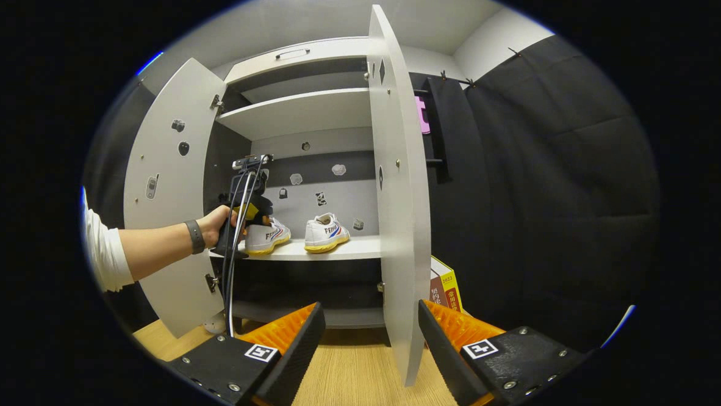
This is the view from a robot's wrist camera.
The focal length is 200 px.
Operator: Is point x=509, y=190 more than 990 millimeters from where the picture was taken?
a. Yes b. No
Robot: b. No
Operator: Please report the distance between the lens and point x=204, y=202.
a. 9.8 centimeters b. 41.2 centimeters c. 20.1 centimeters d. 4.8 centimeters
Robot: b. 41.2 centimeters
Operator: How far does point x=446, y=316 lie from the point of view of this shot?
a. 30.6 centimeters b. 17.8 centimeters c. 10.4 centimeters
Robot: c. 10.4 centimeters
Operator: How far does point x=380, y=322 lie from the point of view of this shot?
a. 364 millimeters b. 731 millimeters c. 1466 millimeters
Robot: a. 364 millimeters
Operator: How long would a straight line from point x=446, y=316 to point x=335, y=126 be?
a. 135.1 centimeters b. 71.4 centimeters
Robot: b. 71.4 centimeters
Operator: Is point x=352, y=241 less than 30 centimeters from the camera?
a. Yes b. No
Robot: b. No
